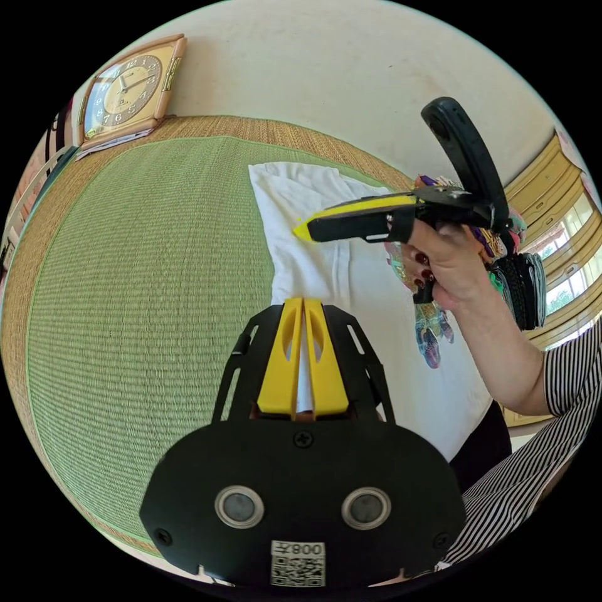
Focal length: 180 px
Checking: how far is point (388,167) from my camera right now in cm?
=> about 60.5 centimetres
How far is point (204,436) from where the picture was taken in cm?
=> about 4.4 centimetres
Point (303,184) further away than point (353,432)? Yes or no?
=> yes
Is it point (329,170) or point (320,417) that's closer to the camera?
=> point (320,417)
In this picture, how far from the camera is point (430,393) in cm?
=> about 22.0 centimetres
